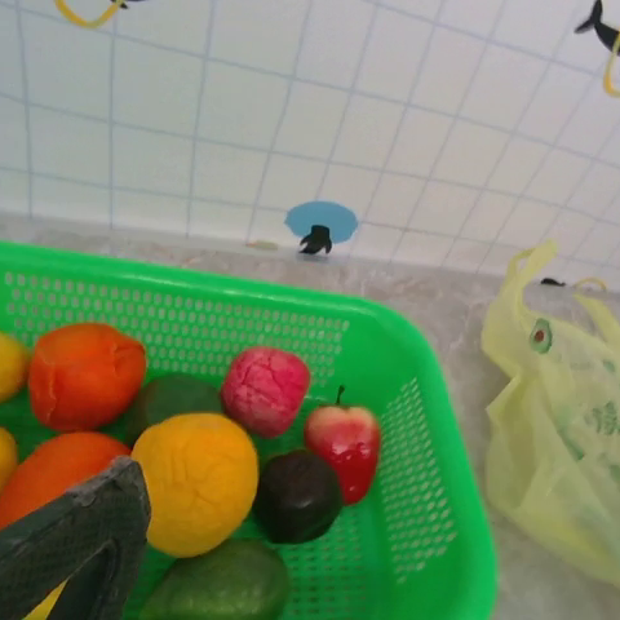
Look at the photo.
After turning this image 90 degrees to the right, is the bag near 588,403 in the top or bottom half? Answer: Bottom
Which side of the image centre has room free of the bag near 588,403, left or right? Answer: Left
